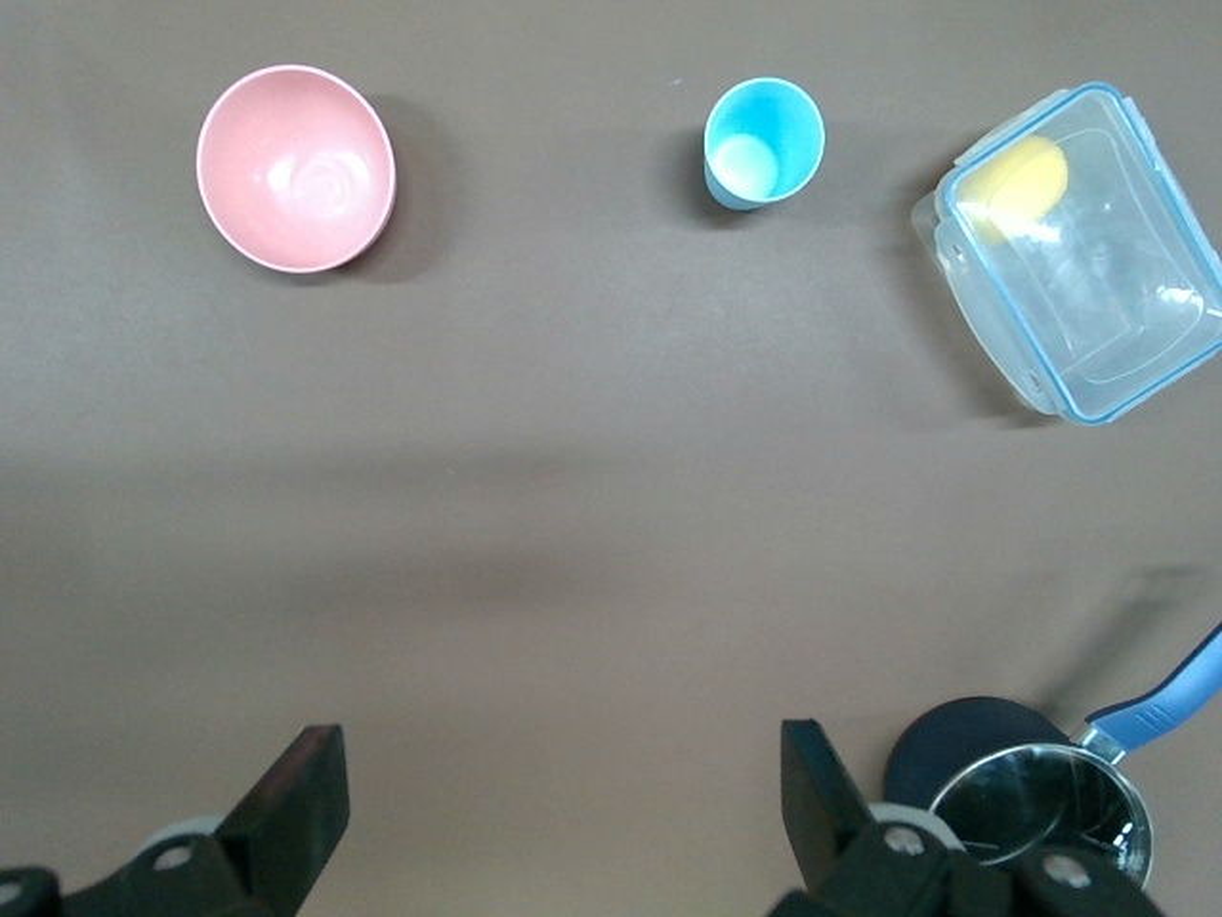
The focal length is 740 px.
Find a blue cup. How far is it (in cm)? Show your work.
Position in the image: (766, 125)
Edges: (764, 79), (764, 203)
Apparent size = 203 - 79 = 124 px
True size ~ 8.9 cm
Distance = focal length * true size / apparent size = 740 * 8.9 / 124 = 53.1 cm
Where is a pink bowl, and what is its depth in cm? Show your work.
Position in the image: (294, 161)
Edges: (208, 212), (381, 126)
Apparent size = sqrt((381 - 208)**2 + (212 - 126)**2) = 193 px
True size ~ 13.2 cm
Distance = focal length * true size / apparent size = 740 * 13.2 / 193 = 50.6 cm
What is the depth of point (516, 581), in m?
0.589
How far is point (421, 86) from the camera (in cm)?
53.6
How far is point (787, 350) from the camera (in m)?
0.562
